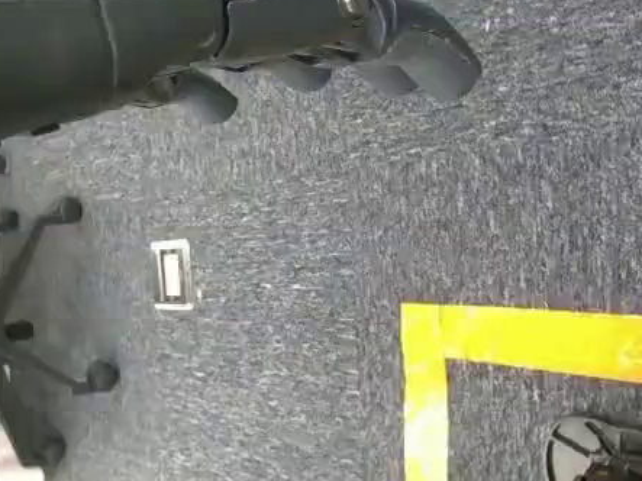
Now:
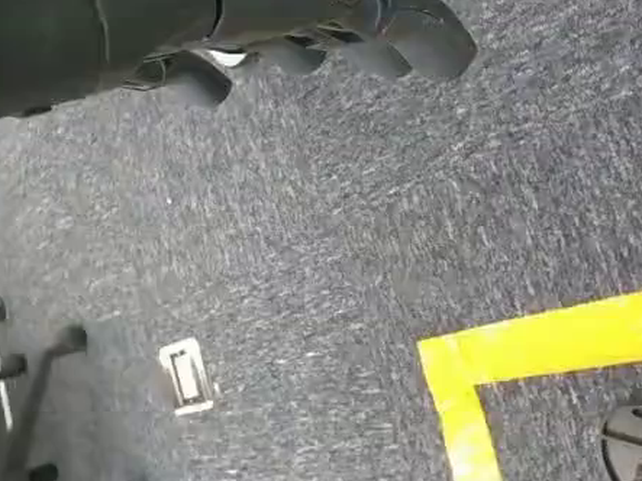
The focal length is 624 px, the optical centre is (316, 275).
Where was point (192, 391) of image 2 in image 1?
[174, 290]
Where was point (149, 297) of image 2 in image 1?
[151, 189]
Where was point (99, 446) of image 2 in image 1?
[76, 318]
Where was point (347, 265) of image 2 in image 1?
[351, 211]
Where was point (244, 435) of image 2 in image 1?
[216, 344]
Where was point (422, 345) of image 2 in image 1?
[405, 307]
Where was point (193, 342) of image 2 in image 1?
[185, 244]
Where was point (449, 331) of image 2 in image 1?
[435, 301]
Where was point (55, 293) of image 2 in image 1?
[58, 159]
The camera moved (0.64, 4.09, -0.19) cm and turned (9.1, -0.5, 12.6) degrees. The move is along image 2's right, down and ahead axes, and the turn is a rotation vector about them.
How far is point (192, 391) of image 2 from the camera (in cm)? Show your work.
In image 1: (174, 290)
Lens distortion: small
Corrected for the turn = (174, 290) rotated by (-9.1, 0.5, -12.6) degrees = (195, 420)
Shift in y = 420 − 391 = 29 px
Pixels from centre = 420 − 275 = 145 px
Depth = (focal length × move down − pixels from centre × move ahead) / shift = (624 × 4.09 − 145 × (-0.19)) / 29 = (2552.16 − (-27.55)) / 29 = 2579.71 / 29 = 89.0 cm
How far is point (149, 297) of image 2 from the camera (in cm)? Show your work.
In image 1: (151, 189)
Lens distortion: small
Corrected for the turn = (151, 189) rotated by (-9.1, 0.5, -12.6) degrees = (154, 325)
Shift in y = 325 − 297 = 28 px
Pixels from centre = 325 − 275 = 50 px
Depth = (focal length × move down − pixels from centre × move ahead) / shift = (624 × 4.09 − 50 × (-0.19)) / 28 = (2552.16 − (-9.5)) / 28 = 2561.66 / 28 = 91.5 cm
